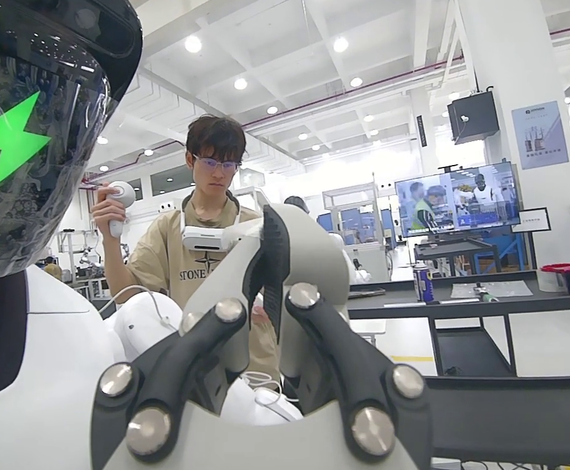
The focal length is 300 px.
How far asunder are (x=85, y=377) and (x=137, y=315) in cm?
13.0

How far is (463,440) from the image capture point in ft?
2.363

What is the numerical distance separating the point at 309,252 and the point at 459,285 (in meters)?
0.895

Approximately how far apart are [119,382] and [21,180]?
0.184 m

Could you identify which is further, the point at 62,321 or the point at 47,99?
the point at 62,321

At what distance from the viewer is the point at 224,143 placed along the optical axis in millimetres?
811

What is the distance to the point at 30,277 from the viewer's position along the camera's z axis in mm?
282

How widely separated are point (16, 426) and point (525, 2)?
4055 millimetres

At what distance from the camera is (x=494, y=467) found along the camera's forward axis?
62.4 centimetres

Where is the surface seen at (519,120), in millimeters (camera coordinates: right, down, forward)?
(2244, -1071, 2716)

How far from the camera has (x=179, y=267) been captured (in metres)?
0.851

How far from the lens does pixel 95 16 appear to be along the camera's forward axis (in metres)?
0.169

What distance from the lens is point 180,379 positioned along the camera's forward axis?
6.7 centimetres

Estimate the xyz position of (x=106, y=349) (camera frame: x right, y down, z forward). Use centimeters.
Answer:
(-19.6, 12.7, 33.0)

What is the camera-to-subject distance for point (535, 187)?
2.750m

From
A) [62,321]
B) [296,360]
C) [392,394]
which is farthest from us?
[62,321]

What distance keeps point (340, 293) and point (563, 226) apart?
371.3cm

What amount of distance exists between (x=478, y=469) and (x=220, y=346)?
0.833 m

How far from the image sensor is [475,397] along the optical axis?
880mm

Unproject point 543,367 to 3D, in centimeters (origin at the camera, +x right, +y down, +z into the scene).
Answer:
(166.0, 85.8, 192.5)

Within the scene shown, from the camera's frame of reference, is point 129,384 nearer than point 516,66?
Yes

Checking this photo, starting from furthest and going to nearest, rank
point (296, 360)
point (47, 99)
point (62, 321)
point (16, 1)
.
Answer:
point (62, 321) → point (47, 99) → point (16, 1) → point (296, 360)

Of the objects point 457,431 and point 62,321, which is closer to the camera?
point 62,321
